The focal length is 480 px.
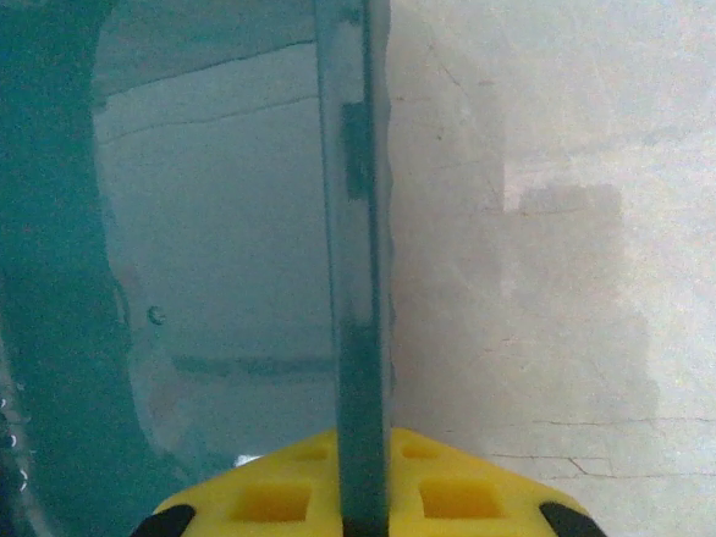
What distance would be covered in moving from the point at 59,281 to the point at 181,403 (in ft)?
0.195

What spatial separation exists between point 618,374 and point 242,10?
0.135 m

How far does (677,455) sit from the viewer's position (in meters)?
0.112

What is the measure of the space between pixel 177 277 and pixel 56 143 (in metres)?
0.060

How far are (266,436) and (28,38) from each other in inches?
5.66

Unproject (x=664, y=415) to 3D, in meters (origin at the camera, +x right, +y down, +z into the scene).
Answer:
(0.073, 0.035, 0.113)

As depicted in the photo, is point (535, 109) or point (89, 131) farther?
point (89, 131)

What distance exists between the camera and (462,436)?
0.130 metres

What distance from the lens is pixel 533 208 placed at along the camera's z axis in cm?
12.0

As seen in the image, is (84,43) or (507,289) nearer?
(507,289)

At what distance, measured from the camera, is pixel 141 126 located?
0.143 metres

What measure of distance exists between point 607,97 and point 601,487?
0.314ft

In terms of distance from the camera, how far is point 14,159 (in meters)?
0.157

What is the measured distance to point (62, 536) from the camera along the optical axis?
173mm

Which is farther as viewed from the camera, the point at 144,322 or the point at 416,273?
the point at 144,322

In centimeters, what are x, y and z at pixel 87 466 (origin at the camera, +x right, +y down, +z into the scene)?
(-9.6, 7.0, 16.7)

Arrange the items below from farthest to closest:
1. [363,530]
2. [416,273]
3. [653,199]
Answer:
1. [416,273]
2. [653,199]
3. [363,530]

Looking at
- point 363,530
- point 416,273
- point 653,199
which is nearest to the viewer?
point 363,530

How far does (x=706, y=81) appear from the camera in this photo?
0.345 feet

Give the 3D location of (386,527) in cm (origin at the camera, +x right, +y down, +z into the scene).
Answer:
(0.4, 3.5, 6.4)

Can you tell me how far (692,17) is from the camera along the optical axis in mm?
105

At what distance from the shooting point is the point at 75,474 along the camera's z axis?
0.556 ft

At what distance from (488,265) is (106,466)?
0.477 ft
